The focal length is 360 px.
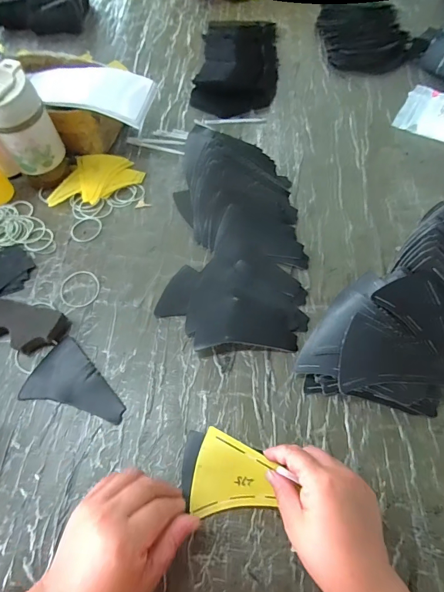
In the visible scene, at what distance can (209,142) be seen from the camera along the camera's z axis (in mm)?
527

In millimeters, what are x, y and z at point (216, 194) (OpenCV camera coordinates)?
(-8, -147, 518)

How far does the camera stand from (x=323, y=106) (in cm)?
64.9

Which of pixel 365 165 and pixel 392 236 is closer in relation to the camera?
pixel 392 236

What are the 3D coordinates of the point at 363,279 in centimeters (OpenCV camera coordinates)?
(17.3, -2.0, 43.6)

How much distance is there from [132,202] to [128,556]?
45.5 centimetres

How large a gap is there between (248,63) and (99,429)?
658 millimetres

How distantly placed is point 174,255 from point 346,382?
11.15 inches

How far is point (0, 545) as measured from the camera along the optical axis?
0.342m

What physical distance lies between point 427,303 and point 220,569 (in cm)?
35.0

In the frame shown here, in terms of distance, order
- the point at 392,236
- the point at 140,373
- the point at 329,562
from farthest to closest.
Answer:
the point at 392,236
the point at 140,373
the point at 329,562

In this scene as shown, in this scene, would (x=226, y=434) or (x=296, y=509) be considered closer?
(x=296, y=509)

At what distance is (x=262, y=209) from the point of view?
0.513 metres

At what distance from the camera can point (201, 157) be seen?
525 mm

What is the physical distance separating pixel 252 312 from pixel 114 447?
0.220 m

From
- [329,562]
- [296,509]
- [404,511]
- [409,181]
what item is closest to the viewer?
[329,562]

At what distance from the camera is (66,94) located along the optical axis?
591 mm

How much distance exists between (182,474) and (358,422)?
197mm

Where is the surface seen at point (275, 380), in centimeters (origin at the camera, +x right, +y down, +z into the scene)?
(6.3, 9.8, 41.8)

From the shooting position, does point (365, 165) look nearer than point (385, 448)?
No

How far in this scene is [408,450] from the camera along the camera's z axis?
0.375m

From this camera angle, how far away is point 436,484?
35.9 cm

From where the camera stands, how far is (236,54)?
686 millimetres
